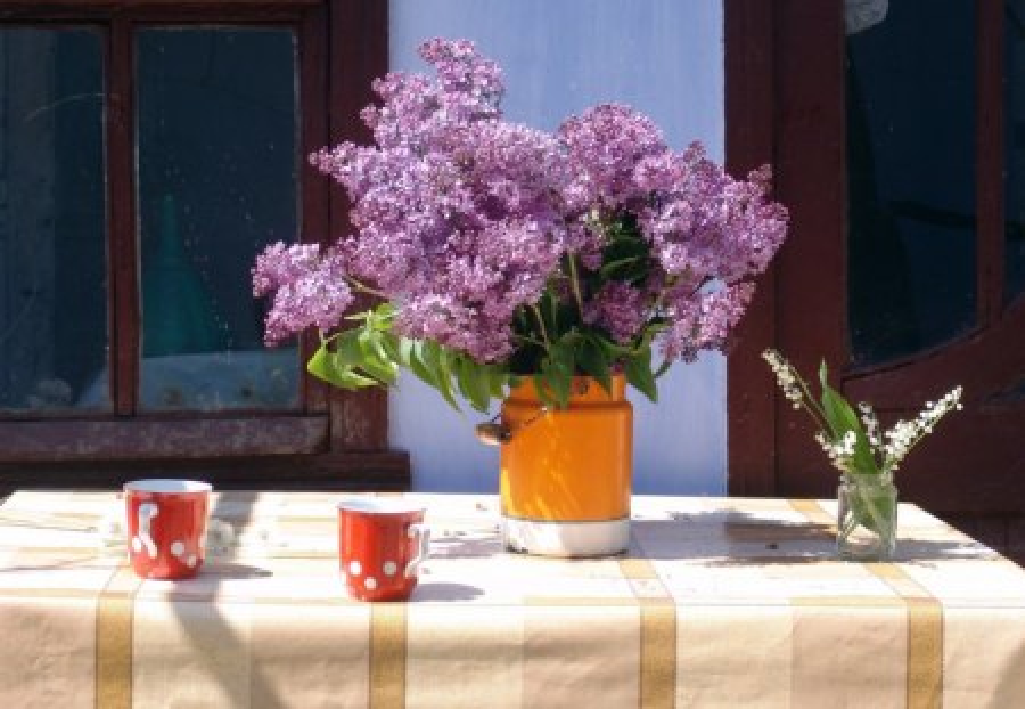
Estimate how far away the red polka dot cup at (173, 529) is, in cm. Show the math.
Opposite edges: (167, 479), (167, 579)
Physical size ≈ 10.8 cm
Size in the image = 579 - 479 = 100 px
Focal length ≈ 1760 px
Depth = focal length · physical size / size in the image = 1760 · 10.8 / 100 = 190.1 cm
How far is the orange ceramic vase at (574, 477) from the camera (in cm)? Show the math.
Opposite edges: (577, 378), (576, 557)
Physical size ≈ 21.1 cm
Size in the image = √((577 - 576)² + (557 - 378)²) = 179 px
Depth = focal length · physical size / size in the image = 1760 · 21.1 / 179 = 207.5 cm
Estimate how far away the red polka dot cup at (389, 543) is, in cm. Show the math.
Opposite edges: (383, 499), (383, 601)
Physical size ≈ 10.6 cm
Size in the image = 601 - 499 = 102 px
Depth = focal length · physical size / size in the image = 1760 · 10.6 / 102 = 182.9 cm
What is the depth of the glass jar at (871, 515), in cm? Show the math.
Opposite edges: (867, 473), (867, 558)
Physical size ≈ 10.2 cm
Size in the image = 558 - 473 = 85 px
Depth = focal length · physical size / size in the image = 1760 · 10.2 / 85 = 211.2 cm
